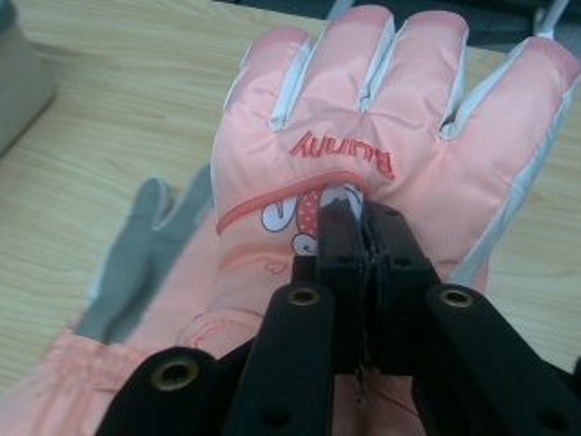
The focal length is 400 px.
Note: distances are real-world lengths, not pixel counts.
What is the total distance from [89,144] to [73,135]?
0.064 feet

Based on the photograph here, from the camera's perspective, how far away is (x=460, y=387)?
5.5cm

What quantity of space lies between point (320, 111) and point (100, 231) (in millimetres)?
219

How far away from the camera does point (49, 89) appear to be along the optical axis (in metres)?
0.366

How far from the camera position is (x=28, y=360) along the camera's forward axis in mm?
250

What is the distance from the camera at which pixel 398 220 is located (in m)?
0.096

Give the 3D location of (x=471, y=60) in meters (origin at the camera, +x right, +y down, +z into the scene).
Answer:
(0.186, -0.162, 0.392)

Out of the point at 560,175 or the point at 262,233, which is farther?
the point at 560,175

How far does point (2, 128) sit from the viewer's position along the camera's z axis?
0.330 meters

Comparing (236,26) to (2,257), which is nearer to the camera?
(2,257)

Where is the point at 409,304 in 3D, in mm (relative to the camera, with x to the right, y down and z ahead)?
(24, 17, 77)

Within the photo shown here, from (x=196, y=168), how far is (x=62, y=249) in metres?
0.113

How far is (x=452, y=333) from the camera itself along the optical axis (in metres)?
0.060

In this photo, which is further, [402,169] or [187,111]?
[187,111]

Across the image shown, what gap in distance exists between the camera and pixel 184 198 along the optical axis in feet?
1.000

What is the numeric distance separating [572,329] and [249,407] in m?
0.278

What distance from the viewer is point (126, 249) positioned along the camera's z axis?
0.276m

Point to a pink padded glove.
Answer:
(387, 117)
